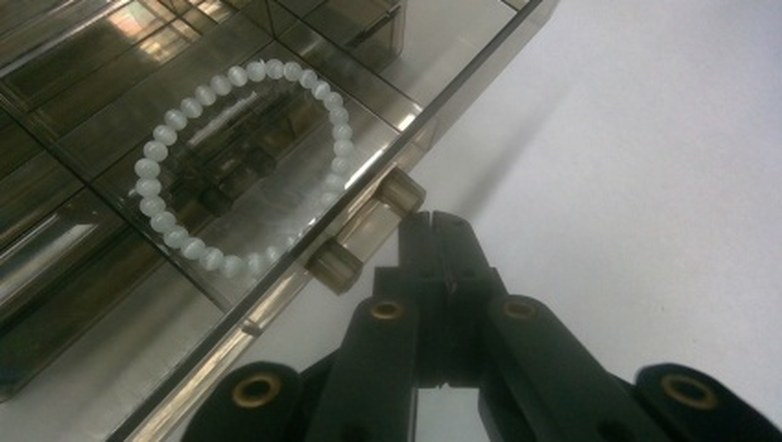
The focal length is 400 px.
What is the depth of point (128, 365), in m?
0.16
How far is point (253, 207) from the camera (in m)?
0.19
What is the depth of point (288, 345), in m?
0.17
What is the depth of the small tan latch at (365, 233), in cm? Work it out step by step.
Real span ≈ 3.2 cm
Endpoints: (322, 280), (414, 182)
Span in pixels = √((414 - 322)² + (280 - 182)²) = 134 px
Depth = focal length · real span / span in pixels = 400 · 3.2 / 134 = 9.6 cm
